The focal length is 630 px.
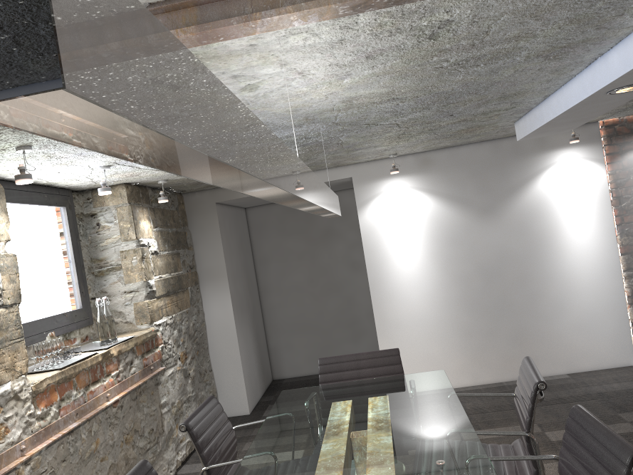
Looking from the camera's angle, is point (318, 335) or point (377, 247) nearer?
point (377, 247)

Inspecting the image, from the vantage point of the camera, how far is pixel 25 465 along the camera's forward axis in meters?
2.76

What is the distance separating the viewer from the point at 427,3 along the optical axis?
188 cm

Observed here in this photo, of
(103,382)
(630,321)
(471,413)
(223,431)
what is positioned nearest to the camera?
(223,431)

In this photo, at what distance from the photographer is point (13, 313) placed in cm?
286

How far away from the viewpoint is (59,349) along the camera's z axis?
3374 millimetres

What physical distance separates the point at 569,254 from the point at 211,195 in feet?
10.7

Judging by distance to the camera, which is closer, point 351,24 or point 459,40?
point 351,24

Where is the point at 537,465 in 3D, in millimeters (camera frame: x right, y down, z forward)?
(863, 889, 2470)

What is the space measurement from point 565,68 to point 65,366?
2.93 metres

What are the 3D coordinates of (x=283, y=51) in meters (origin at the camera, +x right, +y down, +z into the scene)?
(-0.11, -0.62, 2.10)

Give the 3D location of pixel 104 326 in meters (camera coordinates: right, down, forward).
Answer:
(-1.33, 0.56, 3.90)

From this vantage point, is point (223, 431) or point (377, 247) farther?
point (377, 247)

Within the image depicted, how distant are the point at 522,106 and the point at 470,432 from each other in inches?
95.3

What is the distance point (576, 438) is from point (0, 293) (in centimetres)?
240

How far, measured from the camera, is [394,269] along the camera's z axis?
5.75m

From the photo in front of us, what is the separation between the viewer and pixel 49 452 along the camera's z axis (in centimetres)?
294

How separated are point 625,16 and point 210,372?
453 cm

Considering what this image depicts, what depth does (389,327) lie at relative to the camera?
5757 mm

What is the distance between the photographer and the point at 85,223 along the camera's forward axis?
457cm

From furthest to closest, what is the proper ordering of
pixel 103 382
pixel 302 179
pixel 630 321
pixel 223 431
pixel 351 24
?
pixel 630 321 → pixel 103 382 → pixel 223 431 → pixel 351 24 → pixel 302 179

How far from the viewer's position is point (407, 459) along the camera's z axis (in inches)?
86.7

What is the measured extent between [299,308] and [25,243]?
385 cm
